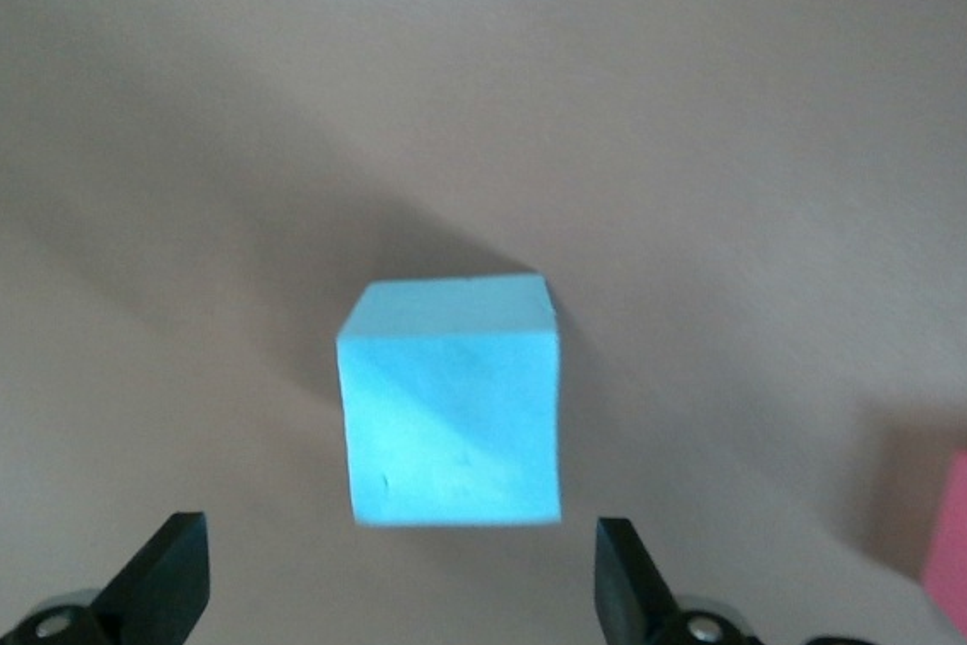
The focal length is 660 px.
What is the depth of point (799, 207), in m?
0.217
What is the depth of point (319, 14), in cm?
21.2
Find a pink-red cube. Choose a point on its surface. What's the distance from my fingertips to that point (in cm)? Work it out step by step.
Where the fingertips would meet: at (407, 531), depth ≈ 16.4 cm
Pink-red cube: at (962, 567), depth ≈ 23.5 cm
Ahead = object depth - fingertip depth = 23.5 - 16.4 = 7.1 cm
Right of the fingertips ≈ 19.4 cm
Down from the fingertips ≈ 3.9 cm
Distance = √(ahead² + right² + down²) = √(7.1² + 19.4² + 3.9²) = 21.0 cm
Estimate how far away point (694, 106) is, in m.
0.211
